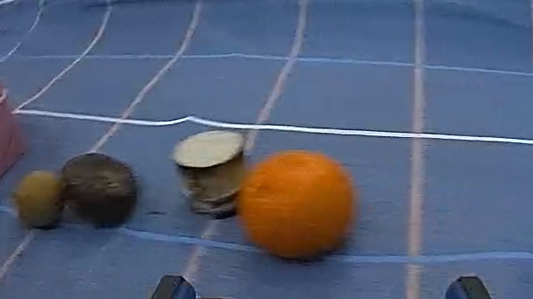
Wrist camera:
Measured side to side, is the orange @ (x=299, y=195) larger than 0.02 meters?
yes
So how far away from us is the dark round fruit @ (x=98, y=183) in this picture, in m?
I'd say 0.221 meters.
